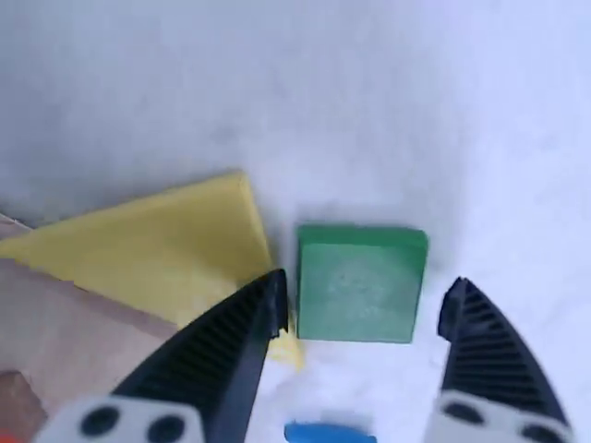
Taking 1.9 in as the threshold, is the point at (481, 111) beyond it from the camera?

Yes.

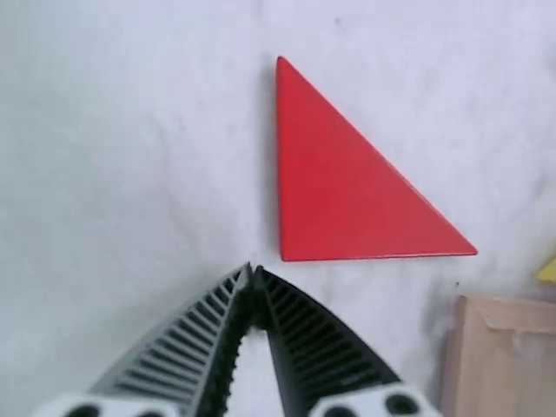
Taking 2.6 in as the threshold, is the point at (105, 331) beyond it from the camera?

Yes.

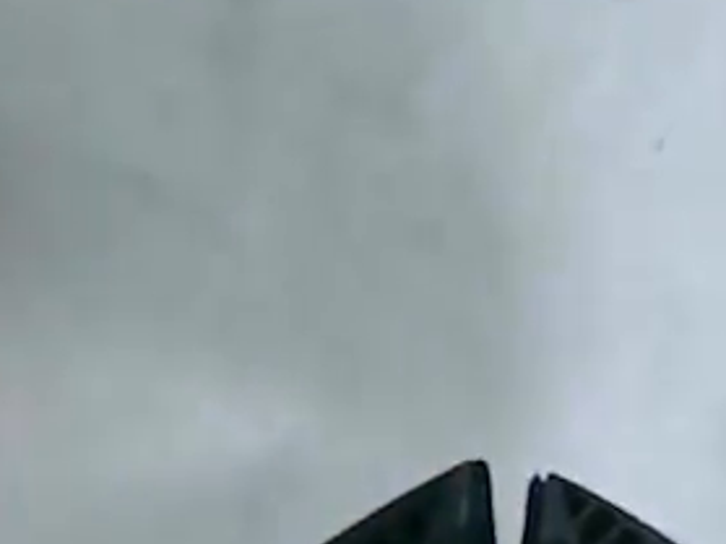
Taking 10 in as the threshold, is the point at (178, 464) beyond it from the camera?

No.

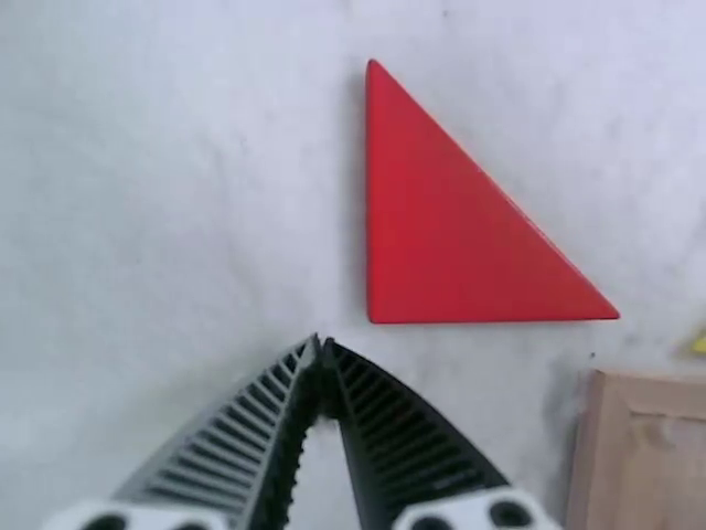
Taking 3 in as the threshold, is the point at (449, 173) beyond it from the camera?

Yes.

